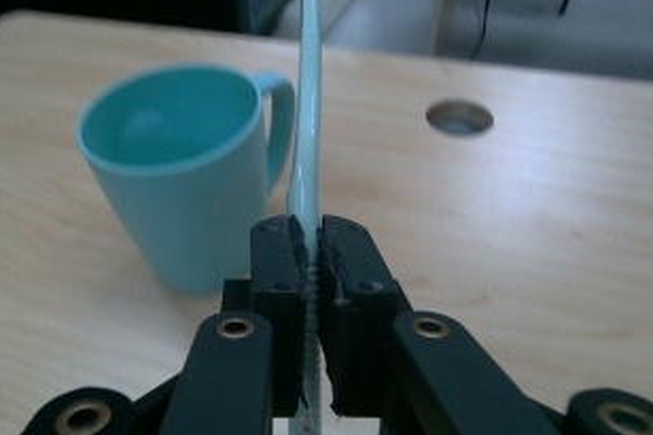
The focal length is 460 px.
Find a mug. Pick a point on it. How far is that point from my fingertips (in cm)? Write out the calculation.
Where the fingertips would meet: at (304, 257), depth ≈ 11.2 cm
Mug: at (143, 119), depth ≈ 24.8 cm
Ahead = object depth − fingertip depth = 24.8 − 11.2 = 13.6 cm
Right of the fingertips ≈ -7.6 cm
Down from the fingertips ≈ -6.6 cm
Total distance = √(ahead² + right² + down²) = √(13.6² + (-7.6)² + (-6.6)²) = 16.9 cm
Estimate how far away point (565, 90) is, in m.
0.37
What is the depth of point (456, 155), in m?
0.32
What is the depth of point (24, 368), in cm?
24.2
